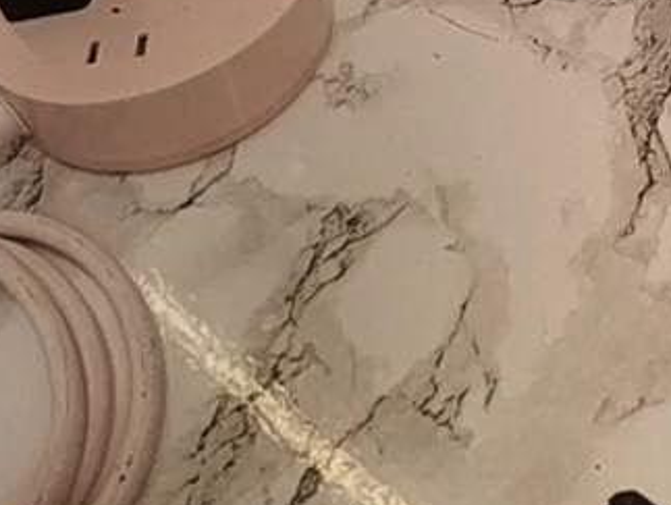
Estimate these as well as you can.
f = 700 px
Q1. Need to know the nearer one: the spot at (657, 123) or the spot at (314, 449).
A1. the spot at (314, 449)

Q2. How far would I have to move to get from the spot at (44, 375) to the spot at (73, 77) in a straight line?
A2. approx. 7 cm

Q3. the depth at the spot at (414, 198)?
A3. approx. 16 cm

